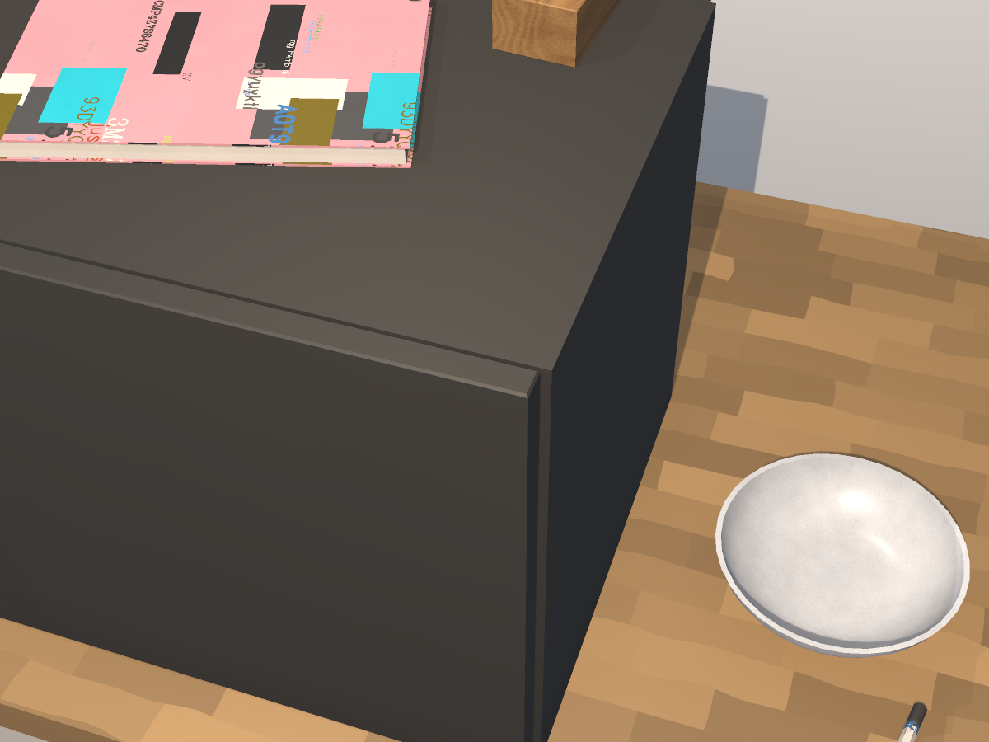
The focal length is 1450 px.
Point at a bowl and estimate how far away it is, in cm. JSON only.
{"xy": [841, 555], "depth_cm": 80.1}
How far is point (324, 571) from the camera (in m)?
0.639
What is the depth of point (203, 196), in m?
0.596
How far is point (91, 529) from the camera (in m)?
0.681
